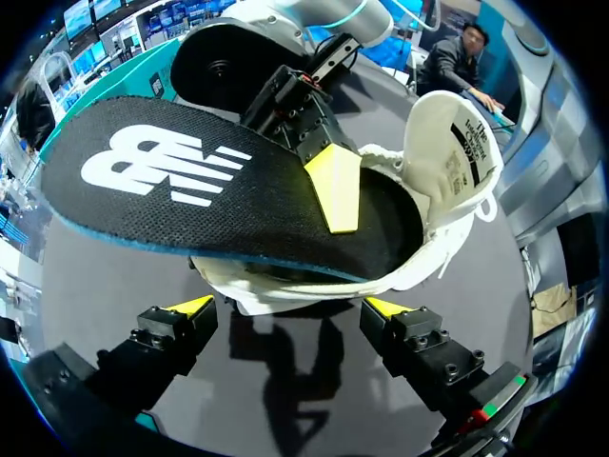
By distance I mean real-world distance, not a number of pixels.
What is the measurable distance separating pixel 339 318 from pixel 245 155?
158 mm

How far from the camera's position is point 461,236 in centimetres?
16.1

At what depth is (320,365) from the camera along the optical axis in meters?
0.150

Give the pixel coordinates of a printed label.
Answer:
[473,143]

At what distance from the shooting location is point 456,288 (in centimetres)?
17.9

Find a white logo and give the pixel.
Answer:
(171, 167)

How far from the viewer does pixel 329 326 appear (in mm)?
167

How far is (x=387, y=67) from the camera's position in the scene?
5.920ft

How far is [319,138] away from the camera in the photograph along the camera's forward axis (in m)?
0.086

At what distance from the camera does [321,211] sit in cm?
8.9

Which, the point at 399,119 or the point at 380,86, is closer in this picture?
the point at 399,119

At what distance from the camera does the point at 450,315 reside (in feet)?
0.543

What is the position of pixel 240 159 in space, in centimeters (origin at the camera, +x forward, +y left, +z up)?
(6.9, 2.2, 2.5)

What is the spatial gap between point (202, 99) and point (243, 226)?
0.351 feet

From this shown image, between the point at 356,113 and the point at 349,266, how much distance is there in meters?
0.314

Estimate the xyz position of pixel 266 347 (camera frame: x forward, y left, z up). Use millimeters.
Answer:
(156, 28, -107)

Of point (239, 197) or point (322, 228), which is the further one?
point (322, 228)

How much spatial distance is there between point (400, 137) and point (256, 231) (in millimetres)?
323

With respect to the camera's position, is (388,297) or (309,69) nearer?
(309,69)
